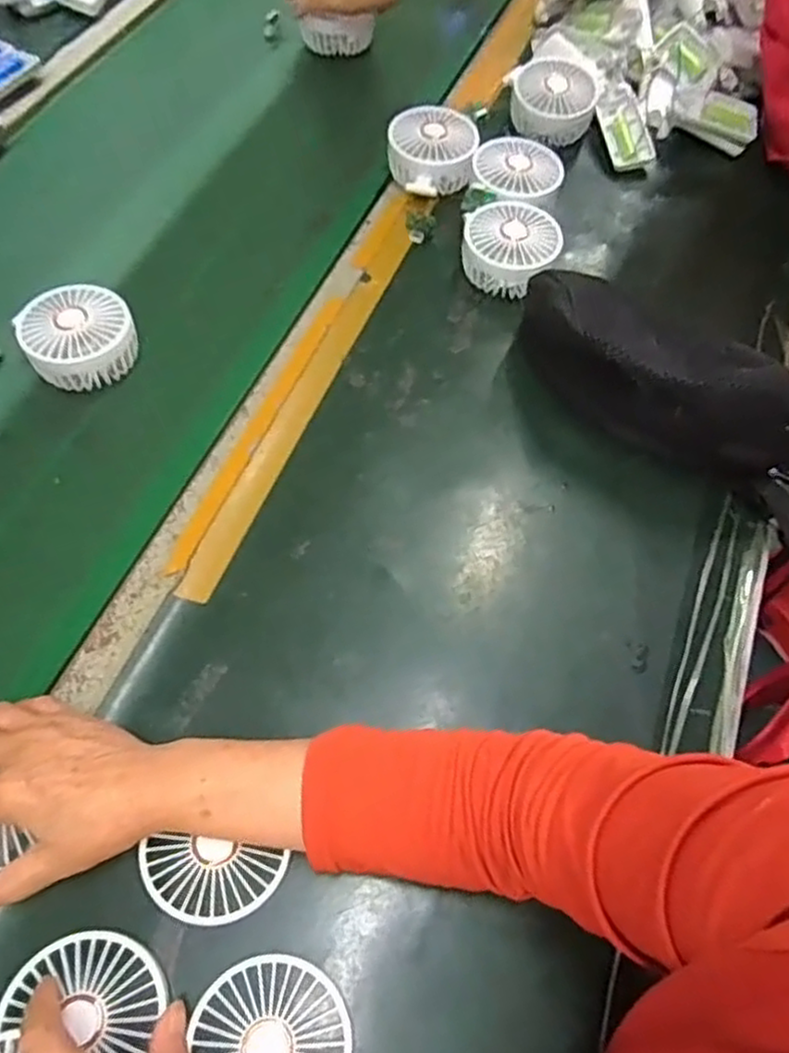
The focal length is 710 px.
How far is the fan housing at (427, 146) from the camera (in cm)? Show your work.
Edge pixels: (433, 105), (433, 198)
Physical size ~ 9.3 cm
Size in pixels = 198 - 105 = 93 px
Distance = focal length * physical size / size in pixels = 710 * 9.3 / 93 = 71.0 cm
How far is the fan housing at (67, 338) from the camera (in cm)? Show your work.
Edge pixels: (14, 336), (138, 336)
Physical size ~ 10.4 cm
Size in pixels = 138 - 14 = 124 px
Distance = focal length * physical size / size in pixels = 710 * 10.4 / 124 = 59.5 cm
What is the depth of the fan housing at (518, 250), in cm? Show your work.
Edge pixels: (460, 246), (563, 246)
Physical size ~ 9.5 cm
Size in pixels = 563 - 460 = 103 px
Distance = focal length * physical size / size in pixels = 710 * 9.5 / 103 = 65.5 cm
